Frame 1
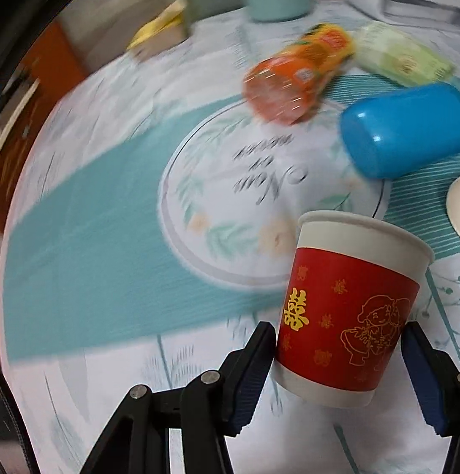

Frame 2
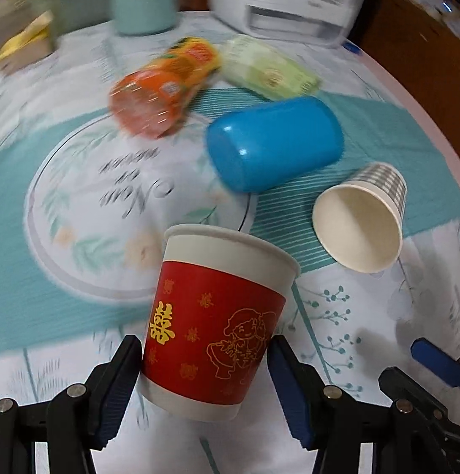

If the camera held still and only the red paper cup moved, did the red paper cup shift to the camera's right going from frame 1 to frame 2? no
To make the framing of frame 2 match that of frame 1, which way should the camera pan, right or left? left
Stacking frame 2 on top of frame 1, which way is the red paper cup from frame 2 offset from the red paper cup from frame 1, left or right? left
